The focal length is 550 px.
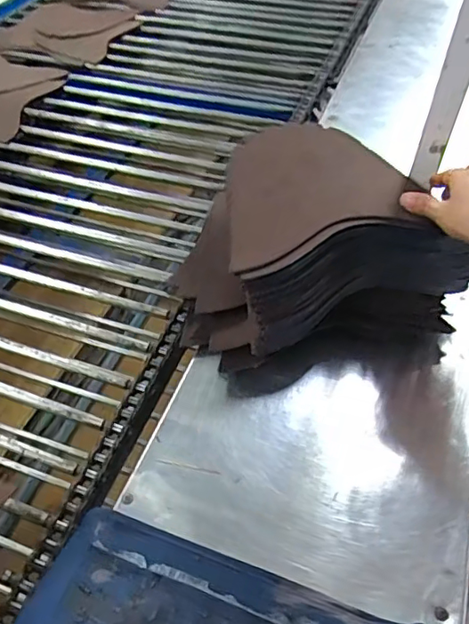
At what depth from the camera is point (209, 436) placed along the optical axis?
0.538m

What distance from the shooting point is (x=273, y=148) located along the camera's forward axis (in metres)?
0.639

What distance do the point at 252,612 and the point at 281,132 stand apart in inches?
19.98

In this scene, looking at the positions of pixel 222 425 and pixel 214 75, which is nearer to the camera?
pixel 222 425

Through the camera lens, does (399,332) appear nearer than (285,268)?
No

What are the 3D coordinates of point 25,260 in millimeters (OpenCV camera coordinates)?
(-295, -73, 766)

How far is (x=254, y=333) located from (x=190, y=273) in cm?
12.3

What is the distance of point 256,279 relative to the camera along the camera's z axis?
537 mm

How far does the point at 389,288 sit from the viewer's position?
621 mm

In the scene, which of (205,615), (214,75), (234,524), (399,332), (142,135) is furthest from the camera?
(214,75)

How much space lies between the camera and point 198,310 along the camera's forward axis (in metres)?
0.615

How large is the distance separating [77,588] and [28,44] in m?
1.202

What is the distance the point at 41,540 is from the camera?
1.523 feet

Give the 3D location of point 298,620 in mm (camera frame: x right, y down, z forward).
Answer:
(50, 240, 416)

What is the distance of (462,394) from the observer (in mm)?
588

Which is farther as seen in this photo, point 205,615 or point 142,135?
point 142,135

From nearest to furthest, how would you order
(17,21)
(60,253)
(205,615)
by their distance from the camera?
(205,615) → (60,253) → (17,21)

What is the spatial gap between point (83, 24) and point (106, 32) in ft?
0.240

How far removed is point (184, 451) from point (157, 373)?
111 millimetres

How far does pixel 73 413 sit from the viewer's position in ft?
1.860

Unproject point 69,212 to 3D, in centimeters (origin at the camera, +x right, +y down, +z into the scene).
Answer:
(-24.7, -14.7, 82.3)

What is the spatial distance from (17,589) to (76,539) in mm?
64

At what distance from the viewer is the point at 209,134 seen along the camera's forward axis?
968 mm
